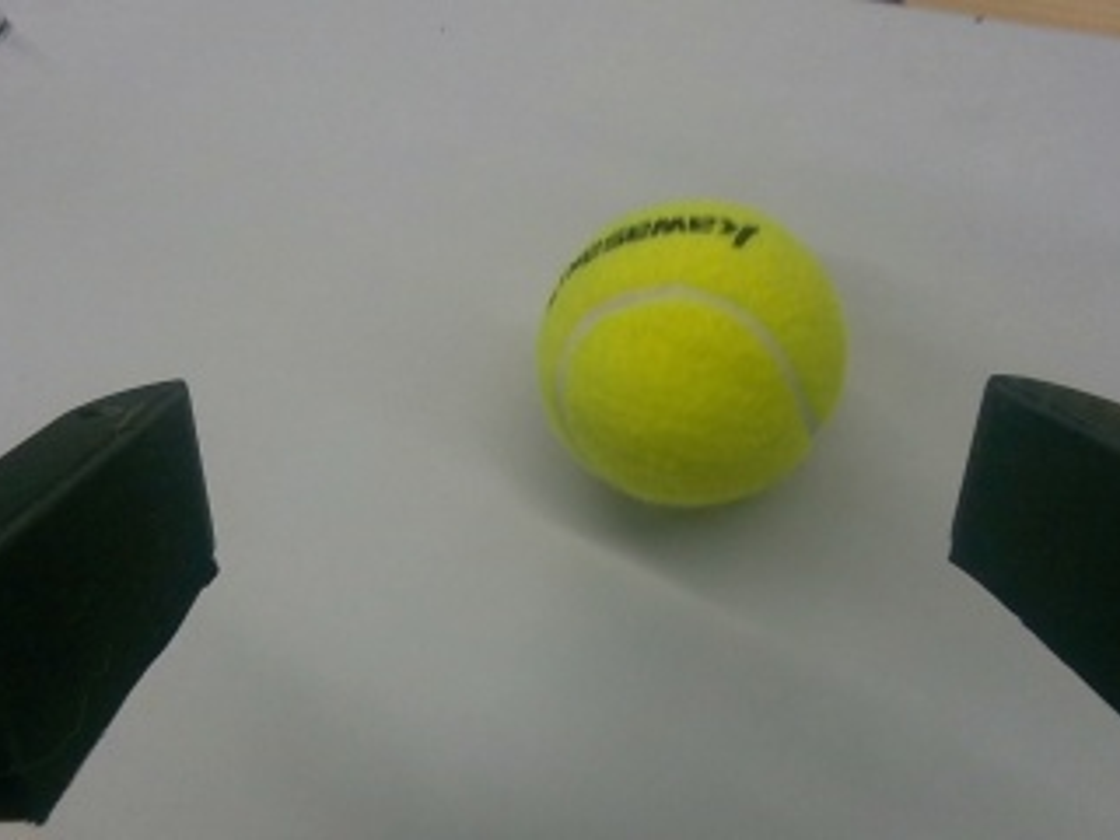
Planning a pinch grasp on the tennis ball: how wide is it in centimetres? 6.0 cm
